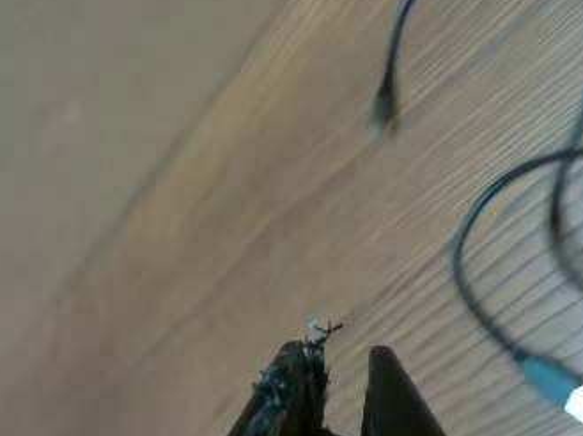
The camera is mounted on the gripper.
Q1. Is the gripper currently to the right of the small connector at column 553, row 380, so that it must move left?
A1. no

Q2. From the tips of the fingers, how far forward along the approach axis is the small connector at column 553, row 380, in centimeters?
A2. about 15.0 cm

